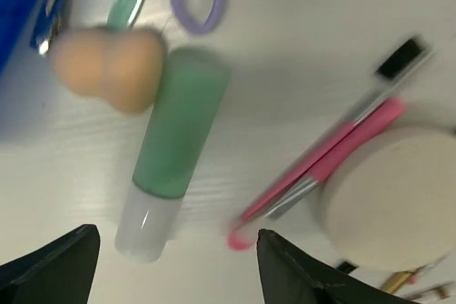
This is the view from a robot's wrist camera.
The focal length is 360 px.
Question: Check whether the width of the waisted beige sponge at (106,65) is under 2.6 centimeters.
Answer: No.

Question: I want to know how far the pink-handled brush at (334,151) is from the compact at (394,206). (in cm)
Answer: About 4.5 centimeters.

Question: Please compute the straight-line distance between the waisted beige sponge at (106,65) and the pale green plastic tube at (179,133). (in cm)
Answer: About 4.6 centimeters.

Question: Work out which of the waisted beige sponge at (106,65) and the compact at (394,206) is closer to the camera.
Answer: The waisted beige sponge.

